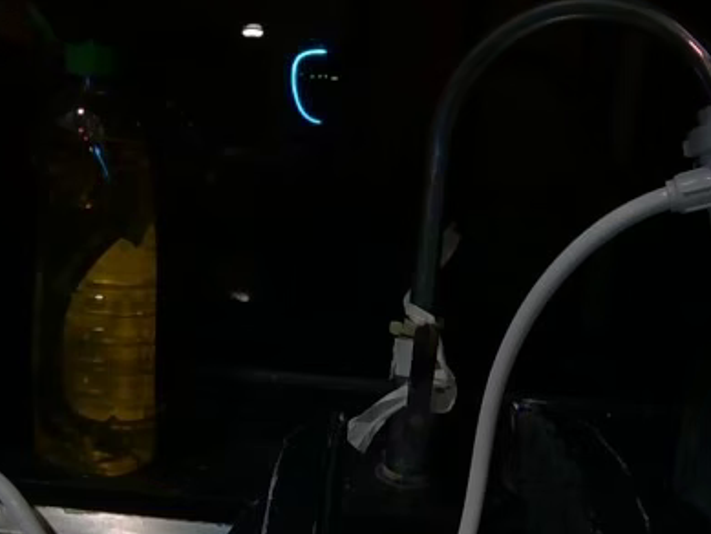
How far away from the viewer does point <48, 154> sit? Reply in plain English.
Answer:
43.0 centimetres.
Depth of point <59, 271> from the viewer? Reply in plain English.
Answer:
I'd say 44.8 centimetres.
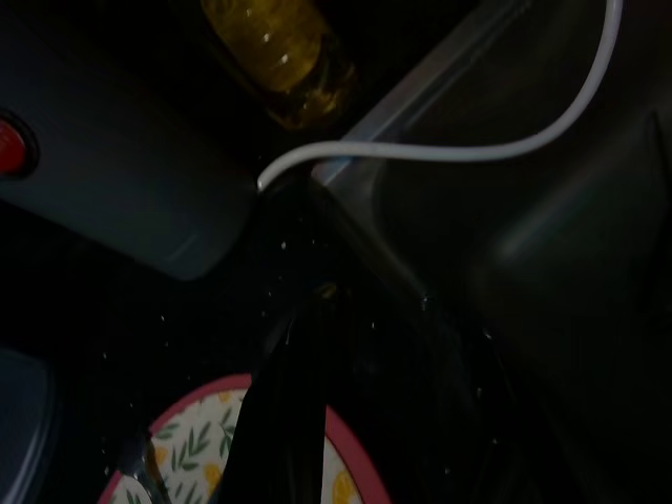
How far away from the viewer does point <368, 453> sit? Reply in plain English.
Answer:
16.5 centimetres.
Depth of point <529, 148> from the viewer? Reply in plain English.
Answer:
I'd say 33.0 centimetres.
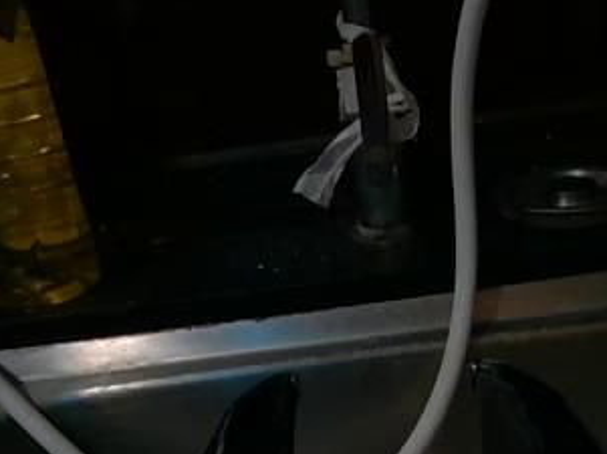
How far away from the viewer does point <198, 374> sit? Reply in plain English.
Answer:
40.3 centimetres.
Depth of point <168, 418> from the viewer? Reply in plain English.
Answer:
I'd say 40.6 centimetres.
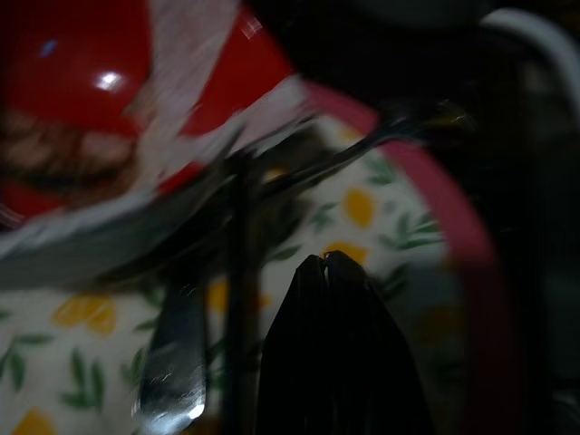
How far away from the viewer does point <85, 387> sit? Reply in plain English.
Answer:
11.2 centimetres.
Depth of point <194, 47> from the viewer? Reply in plain English.
Answer:
I'd say 14.0 centimetres.
